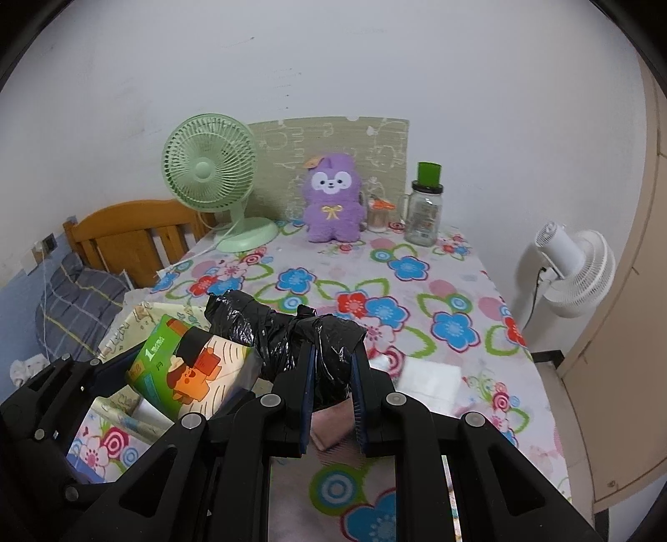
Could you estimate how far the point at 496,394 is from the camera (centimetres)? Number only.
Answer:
26.1
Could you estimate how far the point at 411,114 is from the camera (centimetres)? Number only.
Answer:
52.0
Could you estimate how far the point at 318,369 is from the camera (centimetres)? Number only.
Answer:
11.6
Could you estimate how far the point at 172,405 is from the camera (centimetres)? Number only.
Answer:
9.9
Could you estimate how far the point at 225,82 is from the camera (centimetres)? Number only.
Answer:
48.8
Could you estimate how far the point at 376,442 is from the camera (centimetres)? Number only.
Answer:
6.7
